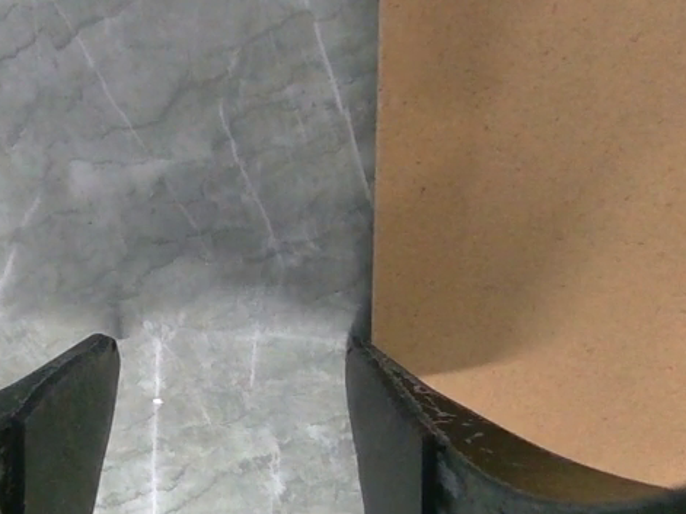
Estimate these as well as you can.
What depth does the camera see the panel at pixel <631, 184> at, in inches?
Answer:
approximately 5.1 in
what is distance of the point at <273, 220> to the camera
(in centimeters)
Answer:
approximately 13.5 cm
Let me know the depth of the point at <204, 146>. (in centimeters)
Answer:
approximately 12.6 cm
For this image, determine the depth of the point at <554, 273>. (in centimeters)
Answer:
approximately 14.0 cm
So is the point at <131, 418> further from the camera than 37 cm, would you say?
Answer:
no
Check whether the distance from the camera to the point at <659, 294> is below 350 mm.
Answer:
yes
